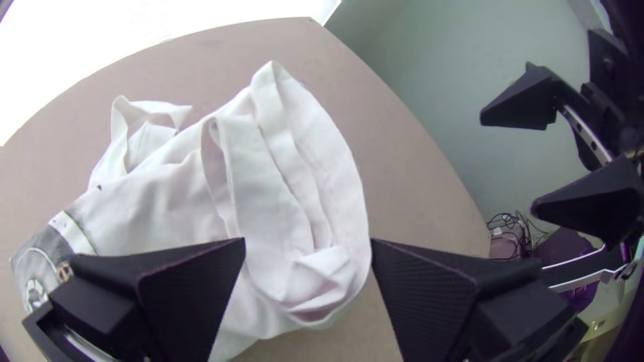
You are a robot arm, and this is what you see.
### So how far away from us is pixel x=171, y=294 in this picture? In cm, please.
~5.3cm

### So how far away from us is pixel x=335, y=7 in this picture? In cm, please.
~64.3cm

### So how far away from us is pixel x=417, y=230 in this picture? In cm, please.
~32.7cm

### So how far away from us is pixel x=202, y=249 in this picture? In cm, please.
~7.7cm

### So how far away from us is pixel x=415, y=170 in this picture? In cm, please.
~38.5cm

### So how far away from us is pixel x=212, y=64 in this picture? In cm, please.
~26.8cm

